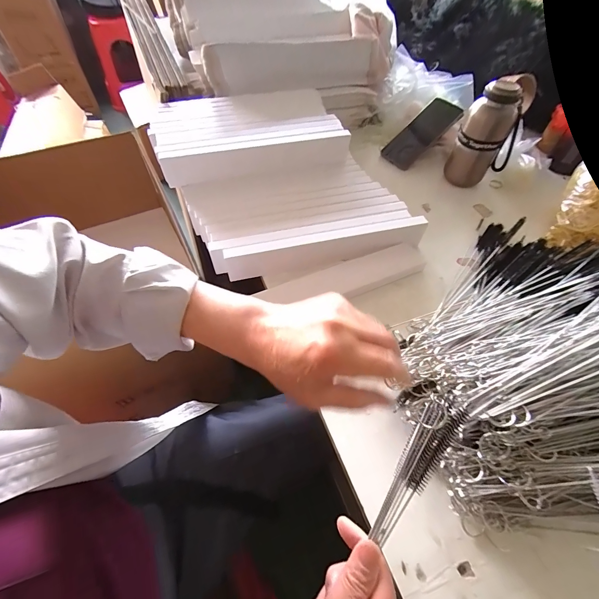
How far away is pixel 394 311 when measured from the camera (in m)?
0.438

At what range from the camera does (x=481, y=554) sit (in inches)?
11.11

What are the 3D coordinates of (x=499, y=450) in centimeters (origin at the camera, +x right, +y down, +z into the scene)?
(19.0, 14.4, 29.1)

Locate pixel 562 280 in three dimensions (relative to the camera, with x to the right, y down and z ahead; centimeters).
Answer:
(32.5, -2.4, 37.9)

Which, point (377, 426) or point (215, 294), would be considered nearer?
point (215, 294)

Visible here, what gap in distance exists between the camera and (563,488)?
0.888 feet

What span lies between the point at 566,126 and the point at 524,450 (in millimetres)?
653

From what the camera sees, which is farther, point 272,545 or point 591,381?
point 272,545

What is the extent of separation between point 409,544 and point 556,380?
0.208m

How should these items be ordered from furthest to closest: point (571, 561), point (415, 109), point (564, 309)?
1. point (415, 109)
2. point (564, 309)
3. point (571, 561)

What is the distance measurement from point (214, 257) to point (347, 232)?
0.195 metres

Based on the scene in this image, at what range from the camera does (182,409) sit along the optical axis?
1.447 feet

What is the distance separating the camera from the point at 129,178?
2.981 ft

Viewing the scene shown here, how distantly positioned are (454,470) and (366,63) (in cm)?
72.2

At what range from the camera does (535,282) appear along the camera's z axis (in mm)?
395

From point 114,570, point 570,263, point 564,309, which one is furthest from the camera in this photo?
point 570,263

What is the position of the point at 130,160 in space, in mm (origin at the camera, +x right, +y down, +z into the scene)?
(-474, -389, 859)

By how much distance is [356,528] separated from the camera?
0.905ft

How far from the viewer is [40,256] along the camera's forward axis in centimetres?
25.6

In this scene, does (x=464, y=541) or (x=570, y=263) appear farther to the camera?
(x=570, y=263)

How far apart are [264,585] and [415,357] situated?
1.719ft

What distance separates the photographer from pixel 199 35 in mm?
646

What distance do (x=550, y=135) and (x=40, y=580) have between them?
952 millimetres
